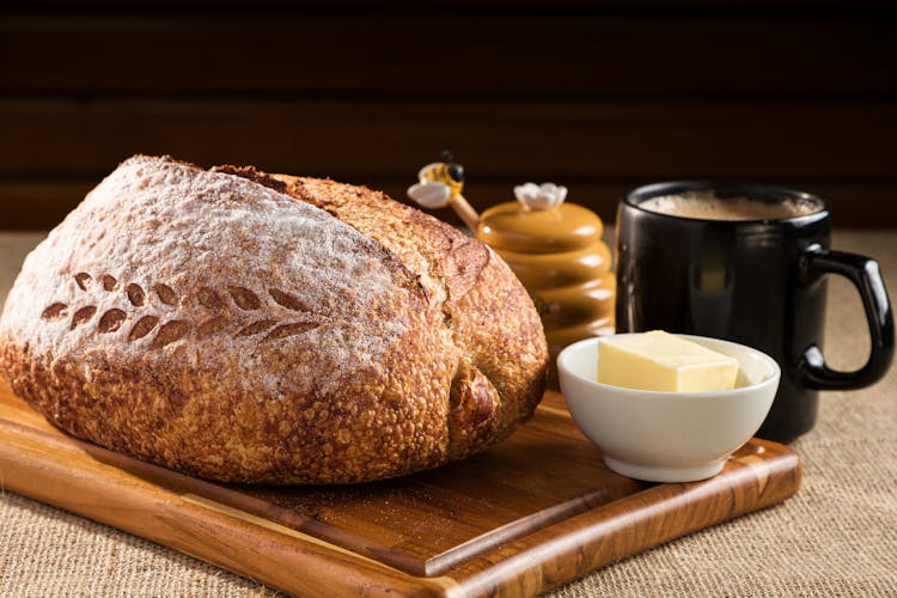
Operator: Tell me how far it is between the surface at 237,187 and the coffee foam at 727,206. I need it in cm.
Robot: Straight line: 25 cm.
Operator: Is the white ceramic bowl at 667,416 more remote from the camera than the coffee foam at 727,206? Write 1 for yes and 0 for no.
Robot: 0
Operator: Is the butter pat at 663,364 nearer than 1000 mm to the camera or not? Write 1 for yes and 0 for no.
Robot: 1
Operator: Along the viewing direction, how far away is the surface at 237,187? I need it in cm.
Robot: Estimated at 79 cm.
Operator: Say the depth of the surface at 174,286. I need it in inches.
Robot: Maybe 30 in.
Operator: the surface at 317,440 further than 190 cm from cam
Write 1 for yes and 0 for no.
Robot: 0
